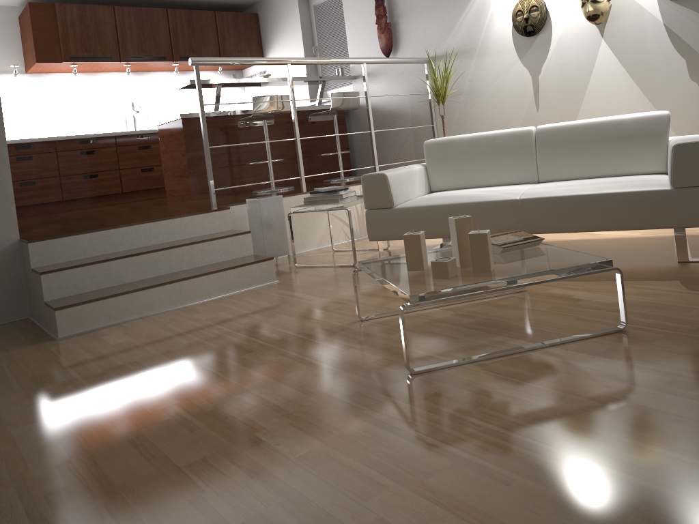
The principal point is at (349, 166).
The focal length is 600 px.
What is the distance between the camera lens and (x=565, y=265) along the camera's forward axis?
2009mm

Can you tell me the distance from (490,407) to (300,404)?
0.55 metres

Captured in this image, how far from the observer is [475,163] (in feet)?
12.4

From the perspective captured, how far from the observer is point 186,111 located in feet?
25.7

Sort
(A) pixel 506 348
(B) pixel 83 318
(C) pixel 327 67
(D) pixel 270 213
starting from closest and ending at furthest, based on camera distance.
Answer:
(A) pixel 506 348, (B) pixel 83 318, (D) pixel 270 213, (C) pixel 327 67

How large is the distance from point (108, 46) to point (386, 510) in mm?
6461

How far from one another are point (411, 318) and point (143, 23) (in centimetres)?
566

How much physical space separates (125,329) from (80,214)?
2.85m

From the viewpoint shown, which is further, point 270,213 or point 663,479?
point 270,213

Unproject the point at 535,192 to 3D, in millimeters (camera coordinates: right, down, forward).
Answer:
(970, 134, 3118)

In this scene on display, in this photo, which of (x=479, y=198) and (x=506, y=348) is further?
(x=479, y=198)

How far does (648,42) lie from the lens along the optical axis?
3.95 meters

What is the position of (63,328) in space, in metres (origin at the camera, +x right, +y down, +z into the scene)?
(-1.37, 0.77, 2.85)

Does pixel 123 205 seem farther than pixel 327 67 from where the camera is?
No

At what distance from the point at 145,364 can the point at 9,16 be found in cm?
584

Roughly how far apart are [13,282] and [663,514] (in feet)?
11.1

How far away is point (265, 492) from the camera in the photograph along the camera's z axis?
1.31 m

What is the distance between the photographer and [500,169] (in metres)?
3.70

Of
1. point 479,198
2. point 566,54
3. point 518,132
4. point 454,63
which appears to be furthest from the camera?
point 454,63

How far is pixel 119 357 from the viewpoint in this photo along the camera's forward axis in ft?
7.97

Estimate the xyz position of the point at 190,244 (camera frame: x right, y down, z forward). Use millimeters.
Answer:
(-935, 461, 3521)

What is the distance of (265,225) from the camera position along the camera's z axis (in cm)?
404

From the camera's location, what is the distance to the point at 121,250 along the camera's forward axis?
11.6 ft
